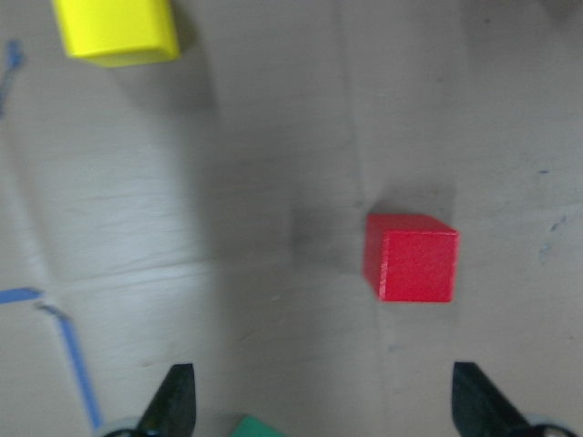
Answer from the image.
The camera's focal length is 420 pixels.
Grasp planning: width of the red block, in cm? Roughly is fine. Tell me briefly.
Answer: 6 centimeters
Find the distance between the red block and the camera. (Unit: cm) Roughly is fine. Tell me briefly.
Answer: 28 centimeters, roughly.
